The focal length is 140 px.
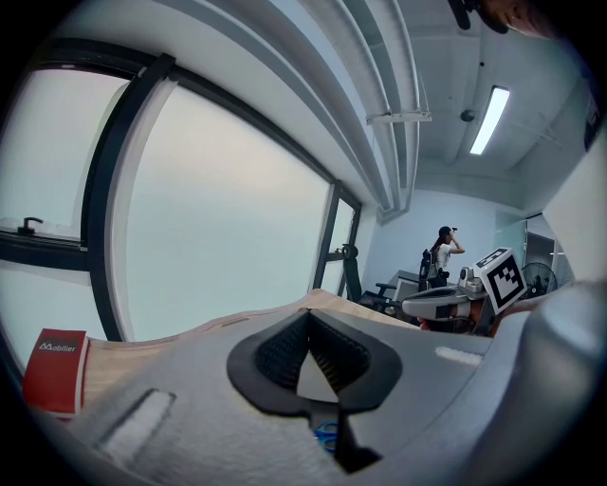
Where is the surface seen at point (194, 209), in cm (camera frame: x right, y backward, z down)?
(-55.1, -60.6, -15.5)

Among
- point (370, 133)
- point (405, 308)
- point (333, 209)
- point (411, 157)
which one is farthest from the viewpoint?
point (333, 209)

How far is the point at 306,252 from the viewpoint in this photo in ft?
4.747

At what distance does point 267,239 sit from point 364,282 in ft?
8.741

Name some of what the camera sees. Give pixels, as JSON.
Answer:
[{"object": "person", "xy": [441, 255]}, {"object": "blue scissor handle", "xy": [328, 435]}]

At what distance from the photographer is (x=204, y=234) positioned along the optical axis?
2.197 ft

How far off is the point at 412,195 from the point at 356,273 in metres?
1.494

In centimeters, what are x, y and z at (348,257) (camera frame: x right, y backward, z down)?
(42.6, -135.7, 17.1)

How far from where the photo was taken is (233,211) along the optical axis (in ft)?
2.554

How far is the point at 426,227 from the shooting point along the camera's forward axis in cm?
233.0

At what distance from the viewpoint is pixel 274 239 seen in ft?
3.526

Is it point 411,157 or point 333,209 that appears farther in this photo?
point 333,209

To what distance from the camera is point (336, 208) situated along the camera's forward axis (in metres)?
1.552

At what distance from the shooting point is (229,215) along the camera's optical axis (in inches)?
29.99

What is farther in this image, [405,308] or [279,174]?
[279,174]

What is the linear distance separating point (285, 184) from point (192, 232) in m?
0.708

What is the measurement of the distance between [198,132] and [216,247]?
0.619 metres

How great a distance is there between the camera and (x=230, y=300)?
86.1 centimetres
